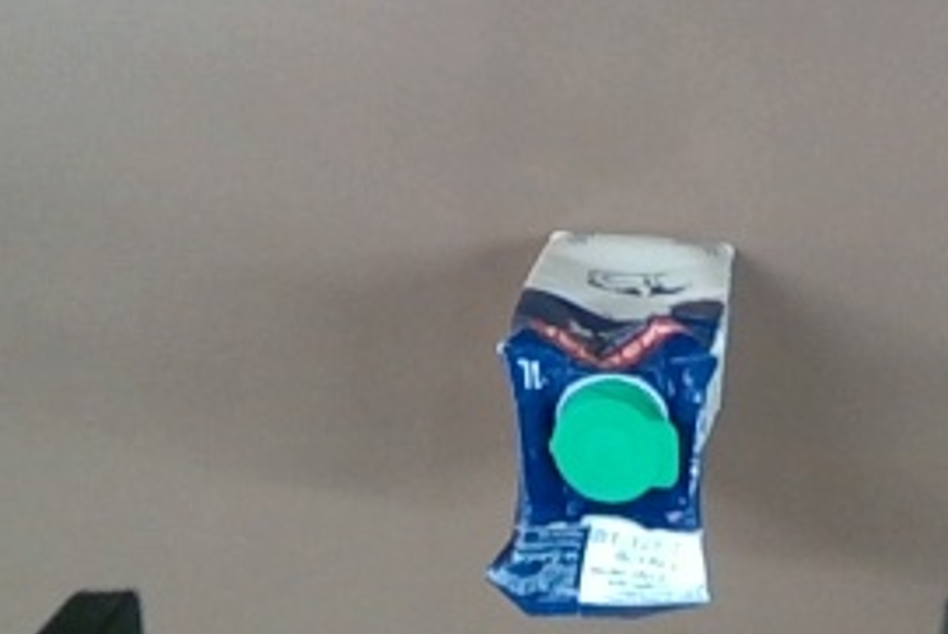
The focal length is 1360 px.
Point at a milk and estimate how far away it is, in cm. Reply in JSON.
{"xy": [613, 474], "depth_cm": 37.5}
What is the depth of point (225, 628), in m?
0.584
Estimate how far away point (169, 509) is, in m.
0.580
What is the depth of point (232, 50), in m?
0.558
